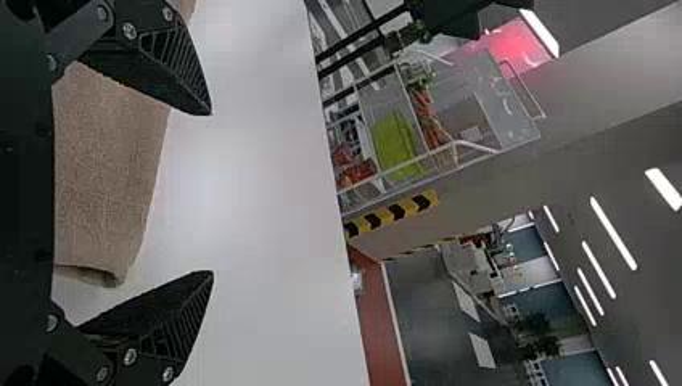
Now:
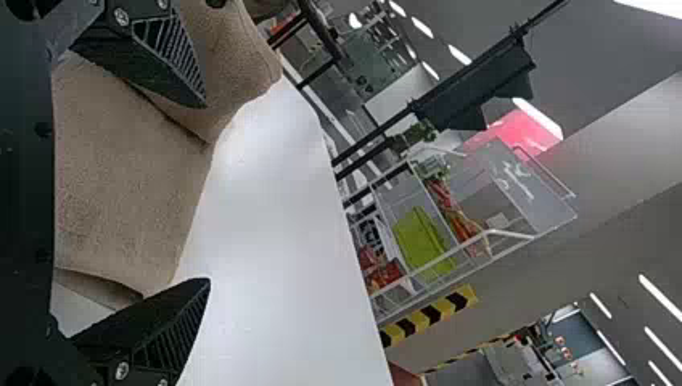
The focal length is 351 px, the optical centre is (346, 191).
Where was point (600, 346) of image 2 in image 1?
[543, 254]
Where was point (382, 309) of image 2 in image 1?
[352, 202]
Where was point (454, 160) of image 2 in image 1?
[440, 68]
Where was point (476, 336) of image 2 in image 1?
[434, 234]
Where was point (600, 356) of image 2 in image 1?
[541, 262]
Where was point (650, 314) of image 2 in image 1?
[590, 231]
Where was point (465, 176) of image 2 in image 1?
[448, 86]
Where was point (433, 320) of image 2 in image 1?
[397, 217]
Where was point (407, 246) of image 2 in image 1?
[382, 148]
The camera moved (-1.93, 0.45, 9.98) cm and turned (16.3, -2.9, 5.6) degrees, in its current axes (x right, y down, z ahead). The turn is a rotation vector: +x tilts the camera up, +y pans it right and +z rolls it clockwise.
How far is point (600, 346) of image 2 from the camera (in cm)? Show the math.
In image 1: (543, 254)
Lens distortion: small
Without the rotation = (543, 254) rotated by (-16.3, 2.9, -5.6) degrees = (598, 346)
Parallax in x = 598 - 600 = -2 px, too small to triangulate
Depth by eye: about 874.3 cm
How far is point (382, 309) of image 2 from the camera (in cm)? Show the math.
In image 1: (352, 202)
Lens distortion: small
Without the rotation = (352, 202) rotated by (-16.3, 2.9, -5.6) degrees = (377, 304)
Parallax in x = 377 - 382 = -5 px, too small to triangulate
Depth by eye: about 182.4 cm
